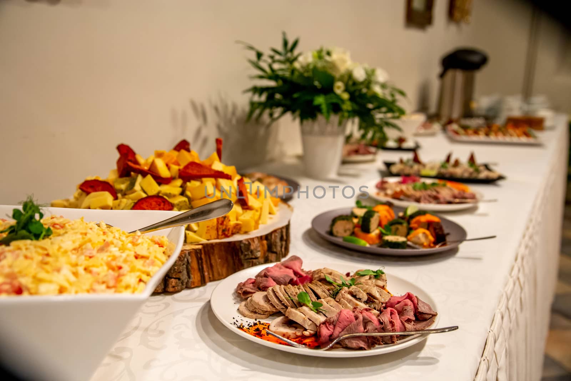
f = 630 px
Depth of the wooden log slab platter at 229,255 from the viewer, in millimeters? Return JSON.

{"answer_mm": 899}

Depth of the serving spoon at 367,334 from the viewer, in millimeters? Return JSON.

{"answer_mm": 700}

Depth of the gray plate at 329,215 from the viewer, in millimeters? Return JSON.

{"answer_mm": 1130}

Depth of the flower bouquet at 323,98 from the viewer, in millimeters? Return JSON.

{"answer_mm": 1324}

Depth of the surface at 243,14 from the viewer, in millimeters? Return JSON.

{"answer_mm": 1511}

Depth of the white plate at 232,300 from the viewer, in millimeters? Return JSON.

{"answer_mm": 804}

